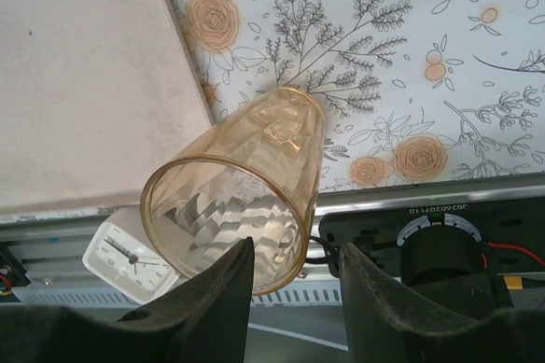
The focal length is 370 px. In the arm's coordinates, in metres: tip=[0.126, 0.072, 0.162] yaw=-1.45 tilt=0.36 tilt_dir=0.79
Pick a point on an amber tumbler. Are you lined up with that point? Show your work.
Amber tumbler: at (196, 222)
Where the gripper would land: (305, 222)
Offset right in the picture ≈ -0.058 m
Offset up in the picture ≈ -0.014 m
Picture right, in the arm's axes = (cos(yaw), sin(yaw)) = (cos(-1.45), sin(-1.45)) = (0.121, -0.993)
Picture up, in the arm's axes = (-sin(yaw), cos(yaw)) = (0.993, 0.121)
Move = offset right · picture right + offset up · picture up = -0.058 · (0.121, -0.993) + (-0.014) · (0.993, 0.121) = (-0.021, 0.056) m
New position = tip + move = (0.126, 0.072) + (-0.021, 0.056) = (0.105, 0.128) m
Length of the move = √((-0.021)² + 0.056²) = 0.060 m
Lined up (within 0.02 m)? 0.060 ≥ 0.02, so no
